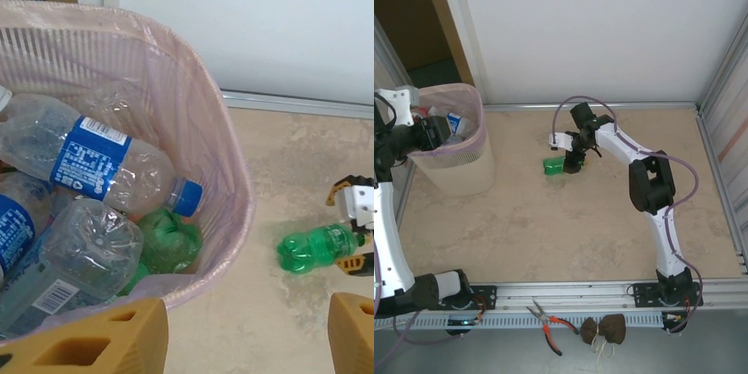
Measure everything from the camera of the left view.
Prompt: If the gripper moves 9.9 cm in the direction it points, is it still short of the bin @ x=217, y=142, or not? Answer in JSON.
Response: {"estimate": true}

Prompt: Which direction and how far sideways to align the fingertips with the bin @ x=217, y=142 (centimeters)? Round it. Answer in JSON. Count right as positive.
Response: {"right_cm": -2}

